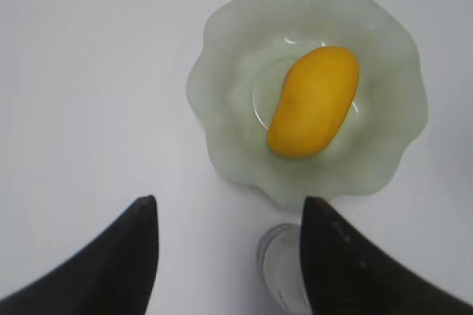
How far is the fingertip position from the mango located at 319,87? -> about 0.243 m
